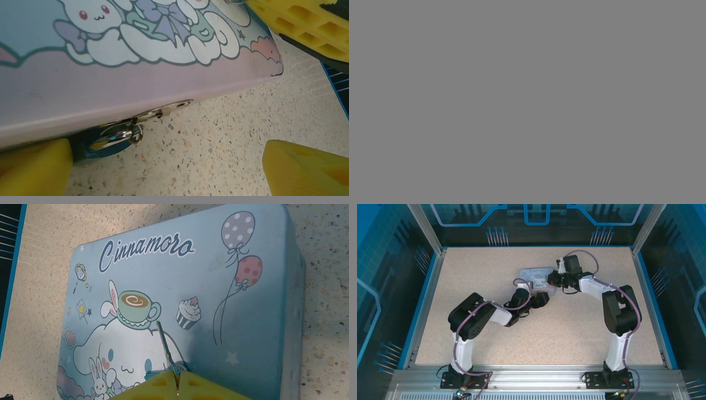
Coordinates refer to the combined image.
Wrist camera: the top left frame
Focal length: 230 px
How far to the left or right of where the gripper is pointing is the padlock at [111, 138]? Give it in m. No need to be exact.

0.02m left

